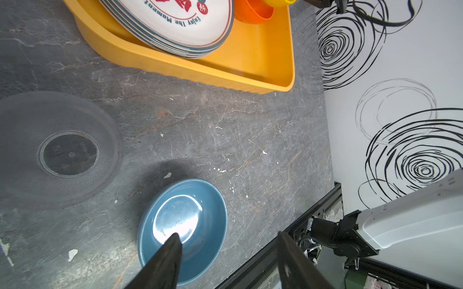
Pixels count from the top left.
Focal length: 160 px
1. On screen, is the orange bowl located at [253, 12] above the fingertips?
yes
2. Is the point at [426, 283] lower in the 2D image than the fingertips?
yes
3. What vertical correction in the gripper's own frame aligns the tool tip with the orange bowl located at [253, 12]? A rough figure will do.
up by 158 mm
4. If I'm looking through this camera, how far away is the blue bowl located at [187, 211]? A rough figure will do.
239 mm
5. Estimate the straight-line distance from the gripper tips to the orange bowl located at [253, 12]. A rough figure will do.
335 mm
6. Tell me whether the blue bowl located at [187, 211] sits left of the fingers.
yes
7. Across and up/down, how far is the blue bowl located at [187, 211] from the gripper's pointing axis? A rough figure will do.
left by 60 mm, down by 99 mm
